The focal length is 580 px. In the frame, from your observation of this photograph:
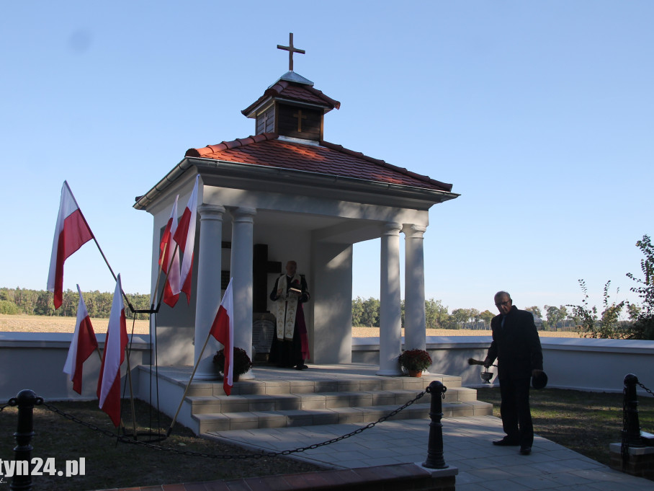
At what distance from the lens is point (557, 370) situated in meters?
14.0

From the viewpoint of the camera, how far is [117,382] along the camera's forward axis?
18.9 ft

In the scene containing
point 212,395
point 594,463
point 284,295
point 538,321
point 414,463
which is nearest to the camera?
point 414,463

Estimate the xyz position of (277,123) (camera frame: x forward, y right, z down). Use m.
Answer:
(11.76, -1.00, -2.48)

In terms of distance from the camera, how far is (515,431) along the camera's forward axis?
7.36 m

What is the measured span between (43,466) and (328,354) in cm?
760

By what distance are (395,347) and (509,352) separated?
3.52 m

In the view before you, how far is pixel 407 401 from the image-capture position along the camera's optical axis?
9.54 metres

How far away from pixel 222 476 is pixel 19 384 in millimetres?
6564

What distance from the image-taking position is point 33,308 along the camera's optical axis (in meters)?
61.1

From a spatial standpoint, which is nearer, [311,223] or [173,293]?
[173,293]

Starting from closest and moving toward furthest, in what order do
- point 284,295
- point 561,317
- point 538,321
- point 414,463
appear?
point 414,463
point 284,295
point 538,321
point 561,317

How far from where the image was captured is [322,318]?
12930 millimetres

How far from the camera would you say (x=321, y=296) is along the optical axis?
13031 mm

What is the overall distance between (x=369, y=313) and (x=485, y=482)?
58.7 meters

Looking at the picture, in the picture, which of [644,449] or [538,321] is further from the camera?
[538,321]

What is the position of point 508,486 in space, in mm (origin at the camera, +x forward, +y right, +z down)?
(5700, 1772, 2354)

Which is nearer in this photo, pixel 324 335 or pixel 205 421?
pixel 205 421

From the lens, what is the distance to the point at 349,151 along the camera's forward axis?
11838mm

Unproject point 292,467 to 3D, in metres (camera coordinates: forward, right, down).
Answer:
(6.06, -0.37, 2.32)

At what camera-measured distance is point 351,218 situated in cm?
1037

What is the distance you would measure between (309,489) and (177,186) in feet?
23.4

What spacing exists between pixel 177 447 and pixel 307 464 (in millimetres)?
1685
